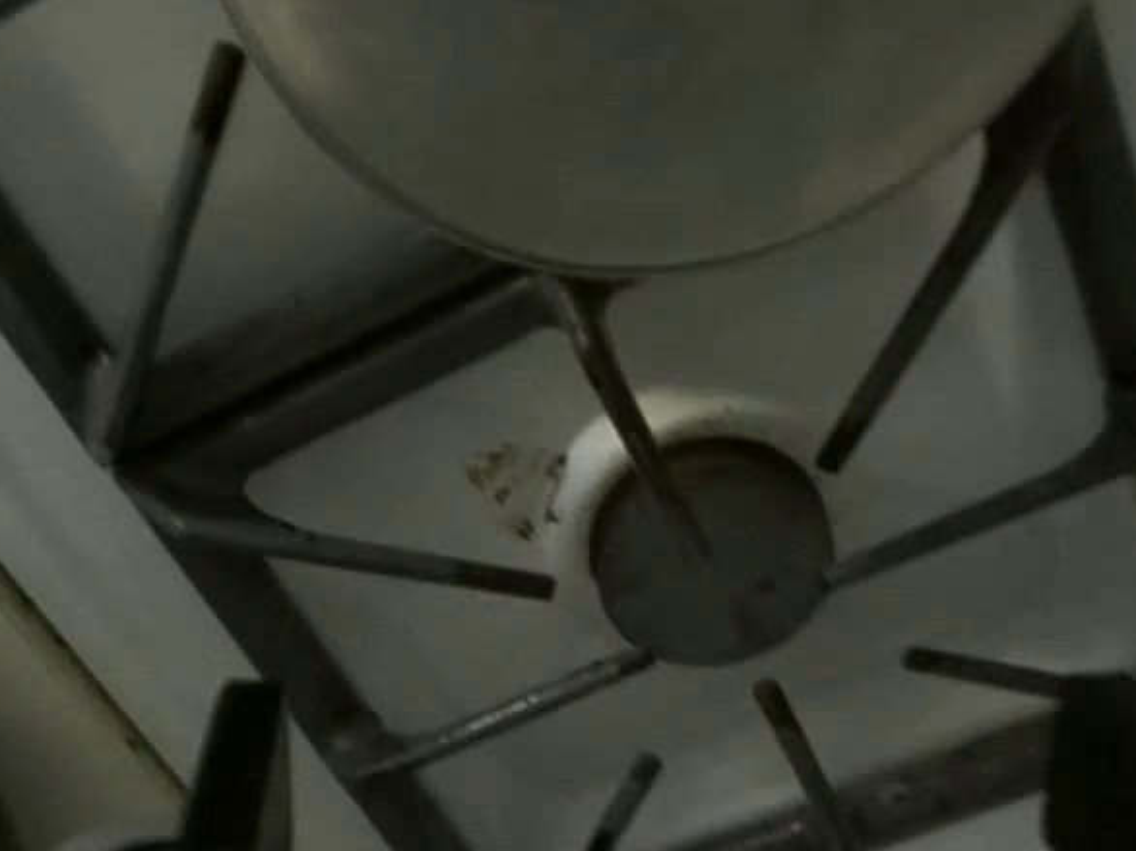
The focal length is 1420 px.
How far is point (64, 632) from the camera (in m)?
0.415
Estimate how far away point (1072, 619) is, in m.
0.418
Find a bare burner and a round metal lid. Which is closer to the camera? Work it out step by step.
Bare burner: pixel (708, 611), depth: about 39.7 cm
Round metal lid: pixel (640, 59), depth: about 22.9 cm
Compare the depths: 22.9 < 39.7
Answer: round metal lid
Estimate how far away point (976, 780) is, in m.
0.440
